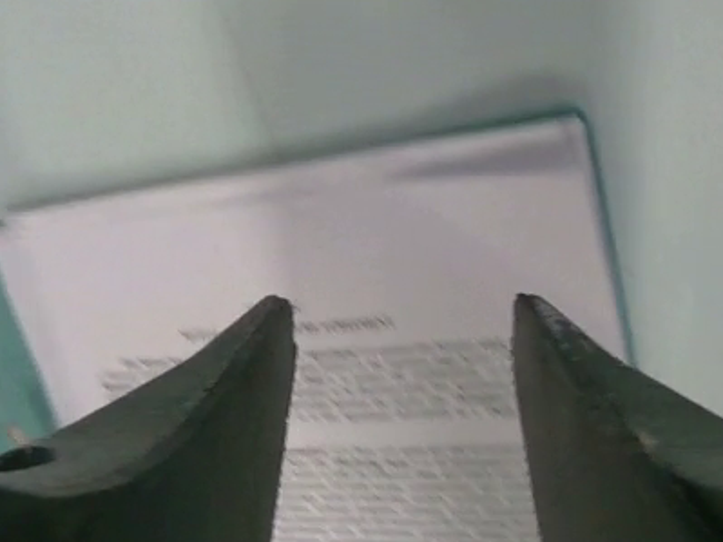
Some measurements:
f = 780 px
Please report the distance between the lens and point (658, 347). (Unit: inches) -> 8.4 in
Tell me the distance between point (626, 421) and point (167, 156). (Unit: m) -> 0.200 m
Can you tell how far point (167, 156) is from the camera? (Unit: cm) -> 25.6 cm
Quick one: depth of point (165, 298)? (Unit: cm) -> 27.1 cm
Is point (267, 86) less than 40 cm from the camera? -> Yes
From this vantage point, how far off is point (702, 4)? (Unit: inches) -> 7.2 in
